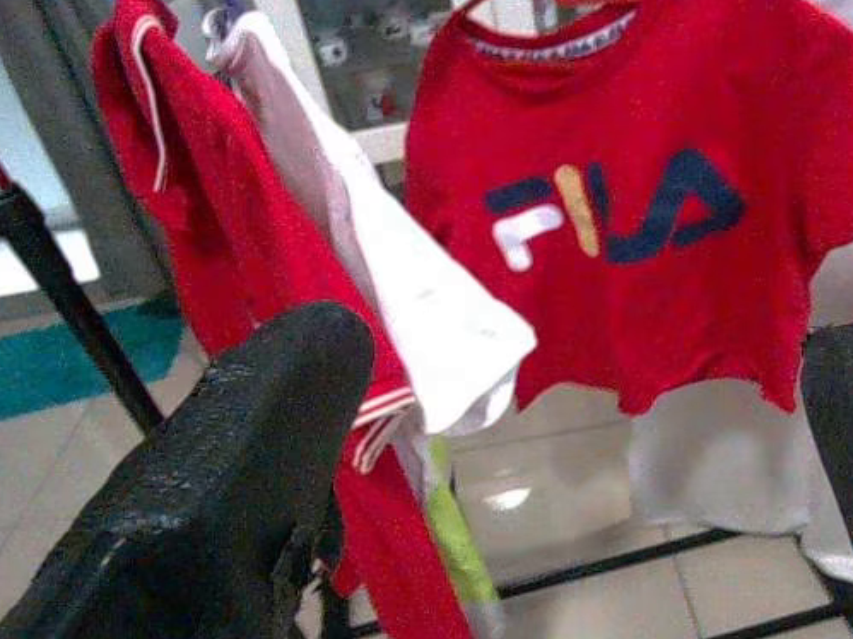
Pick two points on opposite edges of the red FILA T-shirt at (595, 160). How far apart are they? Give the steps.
Actual size ~ 36.3 cm
Edge pixels: (425, 54), (809, 295)
Apparent size = sqrt((809 - 425)**2 + (295 - 54)**2) = 453 px
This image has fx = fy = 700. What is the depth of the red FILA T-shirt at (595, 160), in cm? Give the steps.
Depth = focal length * actual size / apparent size = 700 * 36.3 / 453 = 56.1 cm
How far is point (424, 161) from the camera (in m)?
0.596
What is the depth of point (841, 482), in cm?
9.3
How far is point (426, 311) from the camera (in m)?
0.374
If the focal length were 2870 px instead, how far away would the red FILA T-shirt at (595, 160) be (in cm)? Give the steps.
Depth = focal length * actual size / apparent size = 2870 * 36.3 / 453 = 230.0 cm
